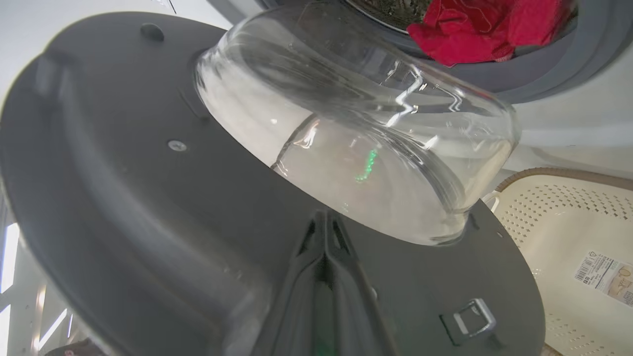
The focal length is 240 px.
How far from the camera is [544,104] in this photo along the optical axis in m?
0.281

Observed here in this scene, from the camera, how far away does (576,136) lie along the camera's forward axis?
0.283 m

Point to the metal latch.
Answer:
[470,316]

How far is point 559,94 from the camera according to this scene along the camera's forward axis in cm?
24.9

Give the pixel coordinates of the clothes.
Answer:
[474,30]

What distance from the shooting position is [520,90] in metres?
0.265

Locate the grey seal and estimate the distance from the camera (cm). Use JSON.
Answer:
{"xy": [544, 64], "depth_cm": 23.9}

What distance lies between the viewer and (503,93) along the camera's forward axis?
27.7 cm
